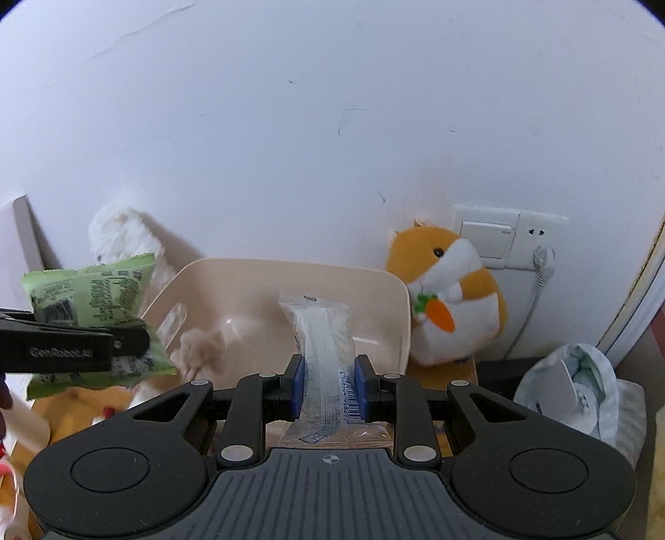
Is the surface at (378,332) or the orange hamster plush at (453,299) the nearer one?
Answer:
That's the orange hamster plush at (453,299).
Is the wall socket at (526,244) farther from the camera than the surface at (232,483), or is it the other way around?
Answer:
That's the wall socket at (526,244).
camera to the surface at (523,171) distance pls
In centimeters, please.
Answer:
Depth: 28.4 cm.
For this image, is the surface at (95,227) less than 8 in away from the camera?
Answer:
No
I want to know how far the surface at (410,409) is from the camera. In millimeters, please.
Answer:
76 mm from the camera.
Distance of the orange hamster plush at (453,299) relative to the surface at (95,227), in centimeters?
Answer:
Best guess: 45.5 cm.
